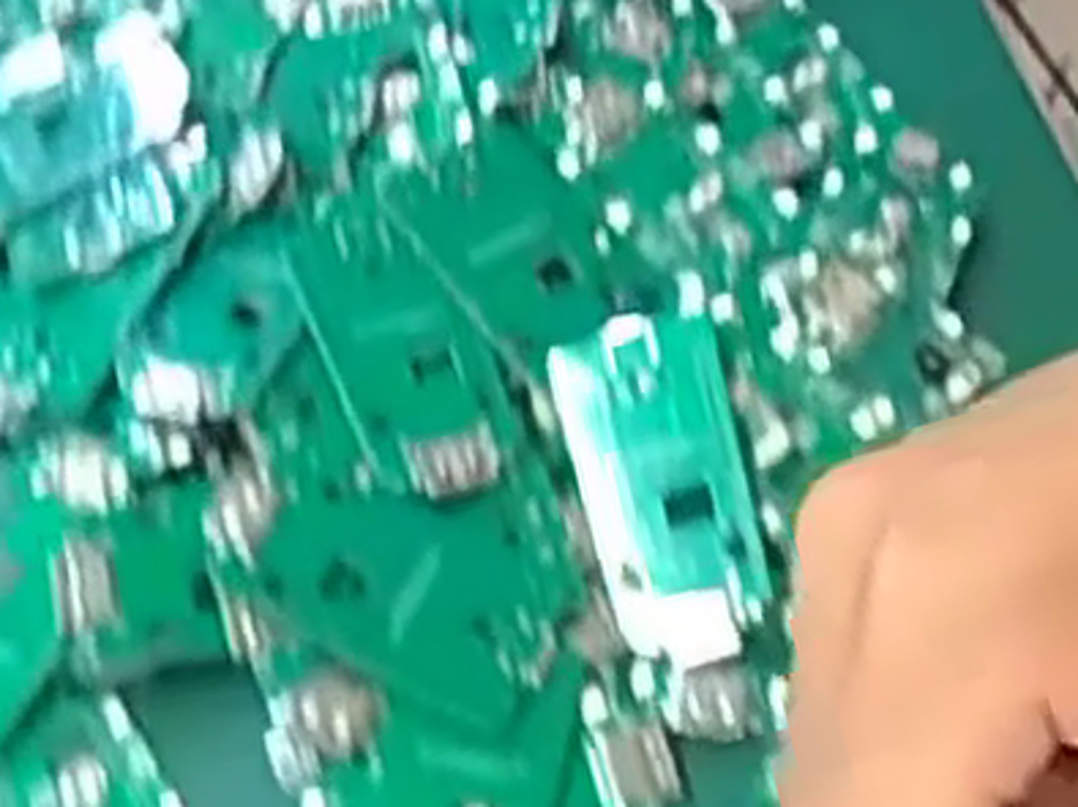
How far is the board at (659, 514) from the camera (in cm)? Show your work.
Opposite edges: (620, 317), (713, 667)
Physical size: about 6.7 cm
Size in the image = sqrt((713 - 620)^2 + (667 - 317)^2) = 362 px
Focal length: about 1920 px
Distance from the camera = focal length * physical size / size in the image = 1920 * 6.7 / 362 = 35.5 cm
